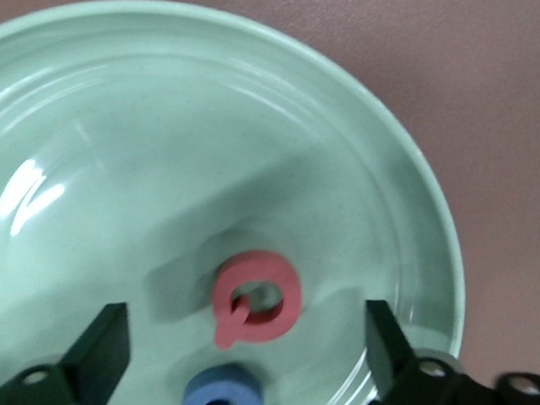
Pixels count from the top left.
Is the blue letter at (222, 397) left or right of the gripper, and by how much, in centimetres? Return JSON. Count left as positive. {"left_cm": 0.9}
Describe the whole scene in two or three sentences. A shiny pale green plate sits on a brownish-pink surface and fills most of the view. A red letter Q lies on it, with a rounded blue piece partly cut off at the bottom edge. Two black gripper fingers reach in from the lower left and lower right.
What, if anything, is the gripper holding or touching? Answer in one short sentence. The gripper doesn't appear to be holding anything.
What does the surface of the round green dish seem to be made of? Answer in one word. Ceramic
